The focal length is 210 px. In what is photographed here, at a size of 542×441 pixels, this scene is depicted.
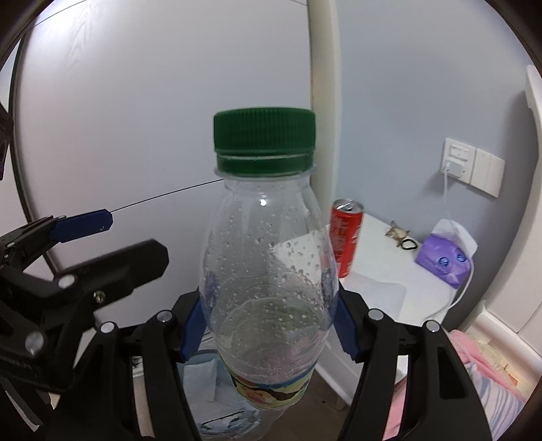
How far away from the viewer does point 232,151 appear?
6.2cm

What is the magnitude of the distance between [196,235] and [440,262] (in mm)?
587

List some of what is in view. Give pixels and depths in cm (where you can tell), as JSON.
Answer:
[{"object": "hair tie", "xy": [400, 236]}, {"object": "purple tissue pack", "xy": [447, 254], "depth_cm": 31.5}, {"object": "clear plastic bottle", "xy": [268, 278]}]

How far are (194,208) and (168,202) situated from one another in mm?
69

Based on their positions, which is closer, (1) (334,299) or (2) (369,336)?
(2) (369,336)

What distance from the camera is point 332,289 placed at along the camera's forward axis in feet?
0.285

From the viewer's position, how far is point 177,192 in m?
0.451

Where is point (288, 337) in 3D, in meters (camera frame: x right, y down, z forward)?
(0.008, 0.048, 0.080)

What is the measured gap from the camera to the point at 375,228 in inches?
20.06

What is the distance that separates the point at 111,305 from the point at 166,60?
65.1cm

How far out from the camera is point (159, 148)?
38.7 cm

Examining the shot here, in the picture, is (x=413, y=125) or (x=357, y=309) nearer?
(x=357, y=309)

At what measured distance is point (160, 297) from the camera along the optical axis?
529 millimetres

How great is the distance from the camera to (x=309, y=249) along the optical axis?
0.253 feet

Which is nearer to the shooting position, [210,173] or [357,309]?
[357,309]

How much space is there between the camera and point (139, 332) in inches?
2.68

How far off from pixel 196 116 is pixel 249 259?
1.458 ft

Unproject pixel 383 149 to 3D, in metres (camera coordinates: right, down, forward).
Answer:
(0.329, -0.221, 0.511)
